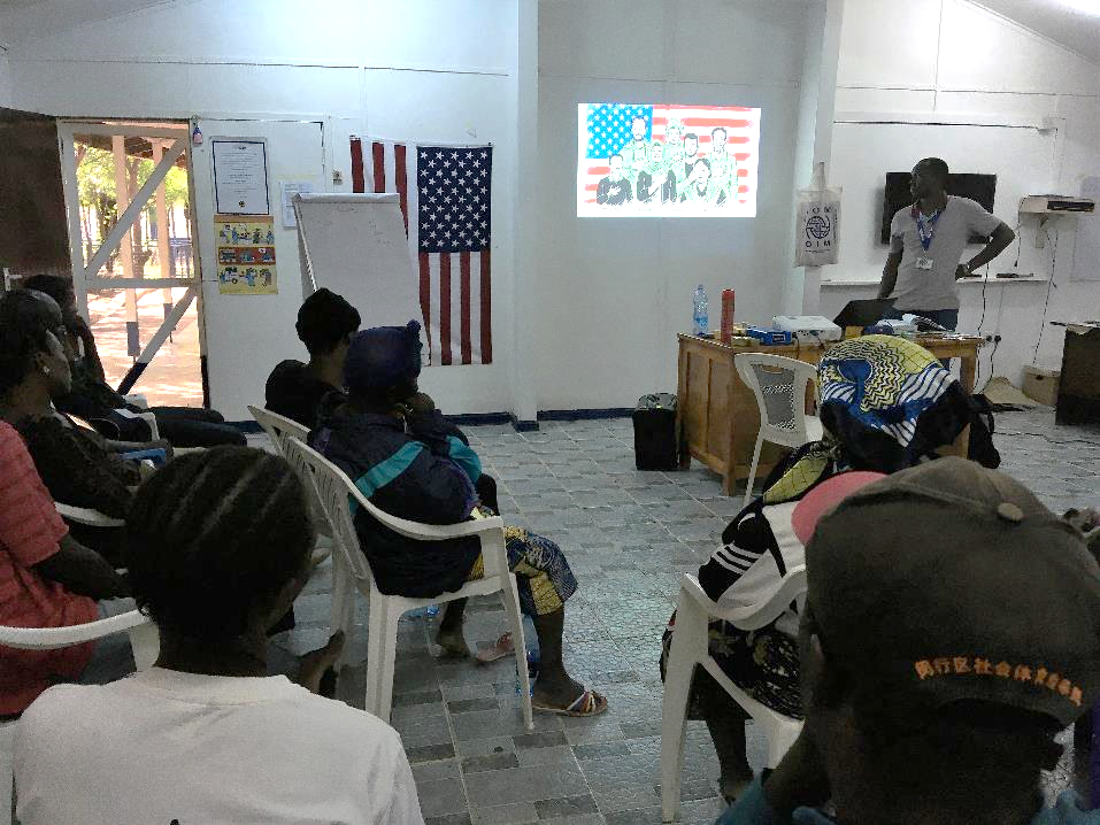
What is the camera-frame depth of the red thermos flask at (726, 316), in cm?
461.7
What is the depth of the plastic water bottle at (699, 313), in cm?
500.0
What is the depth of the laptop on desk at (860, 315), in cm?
529.7
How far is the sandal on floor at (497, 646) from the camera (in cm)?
278.5
